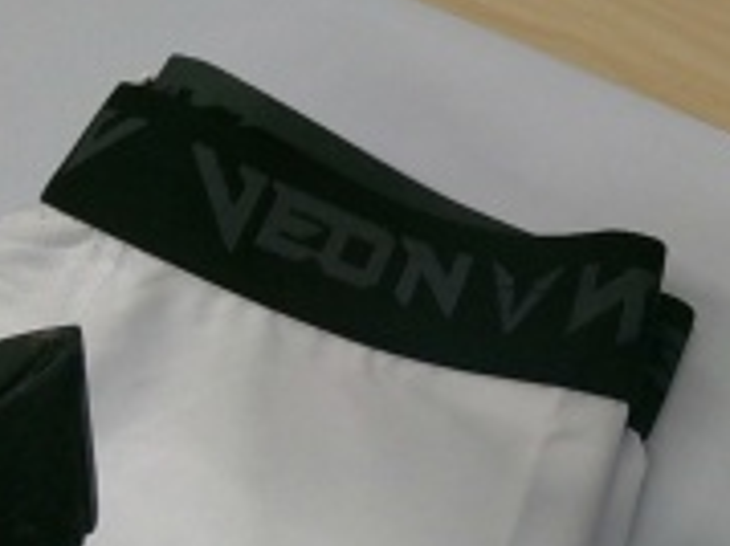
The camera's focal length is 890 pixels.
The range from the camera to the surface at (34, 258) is 22cm.
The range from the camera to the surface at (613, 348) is 18cm.
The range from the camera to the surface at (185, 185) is 21cm.
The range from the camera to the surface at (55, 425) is 8cm.
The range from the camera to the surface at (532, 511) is 18cm.
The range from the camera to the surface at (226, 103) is 21cm.
